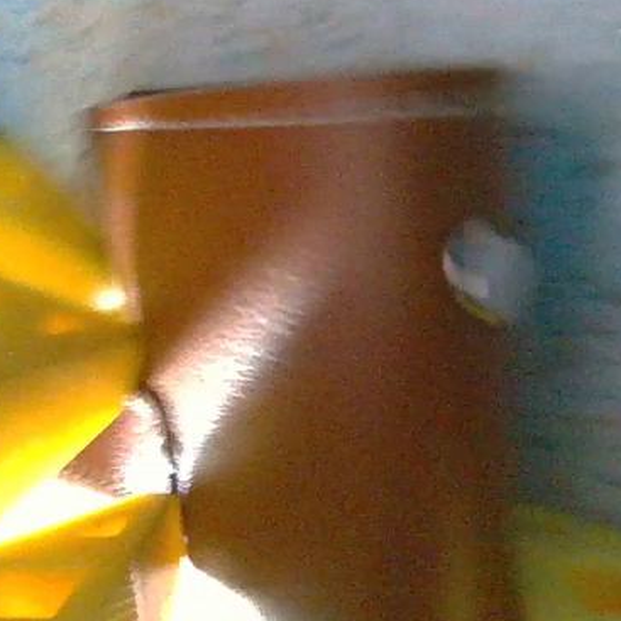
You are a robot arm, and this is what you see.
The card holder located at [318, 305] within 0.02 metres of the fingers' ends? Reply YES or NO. NO
